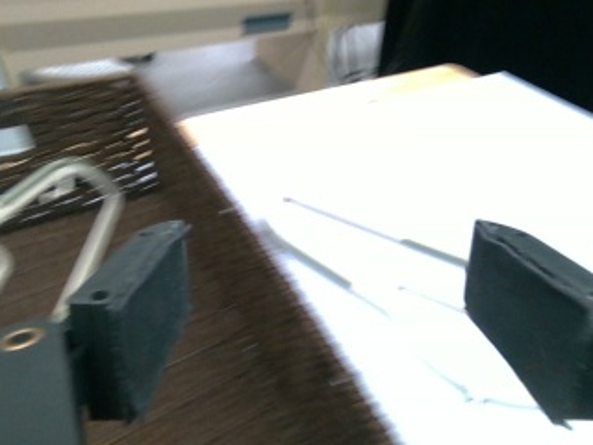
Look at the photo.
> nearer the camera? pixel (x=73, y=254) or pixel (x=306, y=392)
Comparing pixel (x=73, y=254) with pixel (x=306, y=392), the nearer to the camera is pixel (x=306, y=392).
